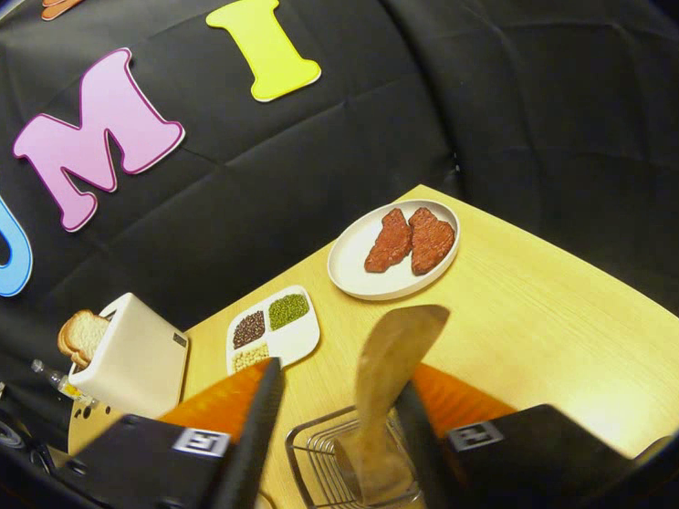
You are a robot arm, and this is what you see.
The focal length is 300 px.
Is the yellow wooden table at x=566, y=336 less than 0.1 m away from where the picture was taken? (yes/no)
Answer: No
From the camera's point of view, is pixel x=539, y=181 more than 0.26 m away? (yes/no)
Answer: Yes
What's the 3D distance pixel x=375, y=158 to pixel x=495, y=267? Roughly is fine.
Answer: Roughly 0.45 m
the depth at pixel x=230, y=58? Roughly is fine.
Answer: Roughly 0.44 m
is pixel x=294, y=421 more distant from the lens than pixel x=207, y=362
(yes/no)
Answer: No
